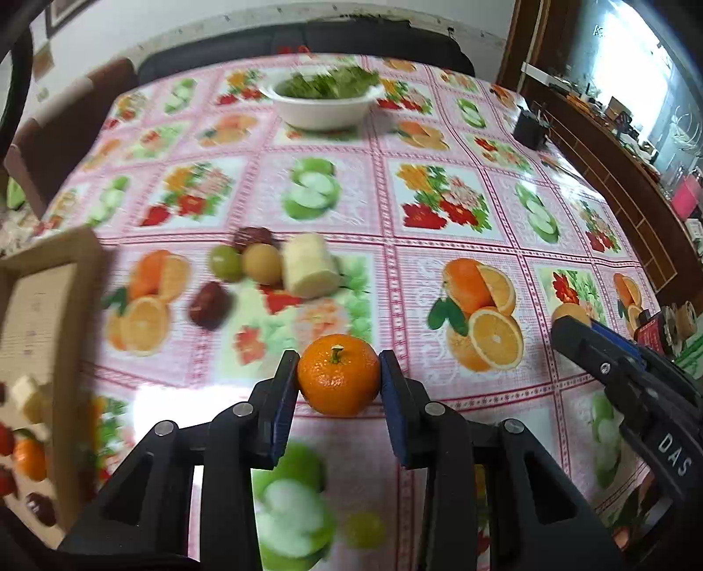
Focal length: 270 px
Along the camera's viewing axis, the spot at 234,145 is 0.266 metres out.
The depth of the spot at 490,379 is 0.148 metres.
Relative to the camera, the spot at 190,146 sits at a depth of 0.269 metres.
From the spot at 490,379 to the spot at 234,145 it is 0.334 metres.
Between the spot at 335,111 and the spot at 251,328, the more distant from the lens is the spot at 335,111.
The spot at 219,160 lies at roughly 0.251 metres from the camera.
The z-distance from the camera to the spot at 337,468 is 0.121 metres.
